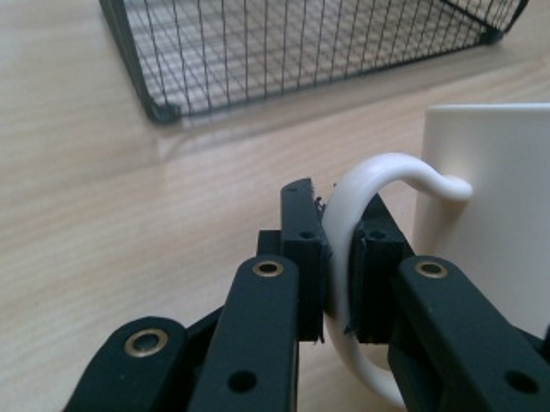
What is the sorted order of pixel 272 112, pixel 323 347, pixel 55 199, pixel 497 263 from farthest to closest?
pixel 272 112
pixel 55 199
pixel 323 347
pixel 497 263

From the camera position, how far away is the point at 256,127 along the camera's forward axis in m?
0.253

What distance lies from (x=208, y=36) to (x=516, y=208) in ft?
0.944

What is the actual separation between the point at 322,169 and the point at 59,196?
15.1cm

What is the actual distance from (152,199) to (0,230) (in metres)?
0.076

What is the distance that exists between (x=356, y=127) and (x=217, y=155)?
9.8 centimetres

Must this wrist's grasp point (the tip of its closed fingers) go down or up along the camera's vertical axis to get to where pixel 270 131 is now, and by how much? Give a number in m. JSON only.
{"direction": "up", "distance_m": 0.058}

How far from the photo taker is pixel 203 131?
24.8 centimetres

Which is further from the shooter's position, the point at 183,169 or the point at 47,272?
the point at 183,169

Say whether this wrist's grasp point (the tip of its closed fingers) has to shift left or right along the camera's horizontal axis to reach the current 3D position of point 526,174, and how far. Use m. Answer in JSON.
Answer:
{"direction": "right", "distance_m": 0.057}

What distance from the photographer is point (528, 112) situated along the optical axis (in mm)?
98

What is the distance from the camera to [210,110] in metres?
0.262

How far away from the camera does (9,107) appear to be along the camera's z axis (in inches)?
10.12

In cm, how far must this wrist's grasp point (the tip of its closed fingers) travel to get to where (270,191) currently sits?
10.7

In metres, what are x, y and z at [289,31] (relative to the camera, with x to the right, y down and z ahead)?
(0.013, -0.156, 0.331)

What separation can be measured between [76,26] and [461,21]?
14.25 inches

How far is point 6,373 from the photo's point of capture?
0.153m

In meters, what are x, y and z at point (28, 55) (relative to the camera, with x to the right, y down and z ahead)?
(-0.193, -0.118, 0.297)

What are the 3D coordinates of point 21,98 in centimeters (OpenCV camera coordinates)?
(-17.6, -7.5, 26.4)

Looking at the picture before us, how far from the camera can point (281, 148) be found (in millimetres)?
241

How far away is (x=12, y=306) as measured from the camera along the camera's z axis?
0.170 metres

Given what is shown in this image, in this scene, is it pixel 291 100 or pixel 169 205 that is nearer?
pixel 169 205

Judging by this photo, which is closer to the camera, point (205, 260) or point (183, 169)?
point (205, 260)

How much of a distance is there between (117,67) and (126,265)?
0.588 feet

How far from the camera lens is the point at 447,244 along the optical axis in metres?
0.126

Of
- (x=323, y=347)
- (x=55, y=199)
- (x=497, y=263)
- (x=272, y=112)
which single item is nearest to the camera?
(x=497, y=263)

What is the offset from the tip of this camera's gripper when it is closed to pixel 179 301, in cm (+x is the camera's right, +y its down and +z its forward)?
(-5.8, 3.7, 6.1)
